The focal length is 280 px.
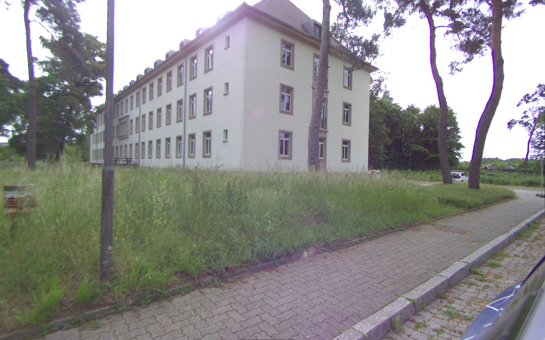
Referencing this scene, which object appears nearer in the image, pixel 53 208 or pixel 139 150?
pixel 53 208

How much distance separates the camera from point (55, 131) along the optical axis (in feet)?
130

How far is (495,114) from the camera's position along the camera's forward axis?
14493mm

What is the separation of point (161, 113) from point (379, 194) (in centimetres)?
2971

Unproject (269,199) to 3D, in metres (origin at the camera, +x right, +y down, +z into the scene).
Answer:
(0.02, 0.64, 5.64)

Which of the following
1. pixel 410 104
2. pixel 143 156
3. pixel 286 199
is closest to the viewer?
pixel 286 199

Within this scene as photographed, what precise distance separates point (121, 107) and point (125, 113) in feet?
12.2

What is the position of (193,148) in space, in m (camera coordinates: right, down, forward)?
(-6.92, -1.60, 26.00)

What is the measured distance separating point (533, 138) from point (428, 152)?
1739 centimetres

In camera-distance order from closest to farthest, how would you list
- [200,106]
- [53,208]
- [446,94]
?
[53,208] < [446,94] < [200,106]

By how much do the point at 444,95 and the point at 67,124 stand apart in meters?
47.6

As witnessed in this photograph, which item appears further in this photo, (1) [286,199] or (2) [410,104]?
(2) [410,104]

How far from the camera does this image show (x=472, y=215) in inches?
348

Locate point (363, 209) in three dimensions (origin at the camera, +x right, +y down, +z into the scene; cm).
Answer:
(228, 99, 682)

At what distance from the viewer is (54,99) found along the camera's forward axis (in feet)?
145

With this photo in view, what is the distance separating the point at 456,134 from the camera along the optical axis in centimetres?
6321

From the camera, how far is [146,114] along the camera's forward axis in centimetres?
3623

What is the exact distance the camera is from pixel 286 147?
85.8 ft

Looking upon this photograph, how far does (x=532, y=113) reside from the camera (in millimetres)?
59214

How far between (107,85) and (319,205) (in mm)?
4565

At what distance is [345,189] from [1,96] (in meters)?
48.4

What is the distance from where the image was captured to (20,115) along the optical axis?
37.8 meters

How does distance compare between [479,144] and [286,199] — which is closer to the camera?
[286,199]
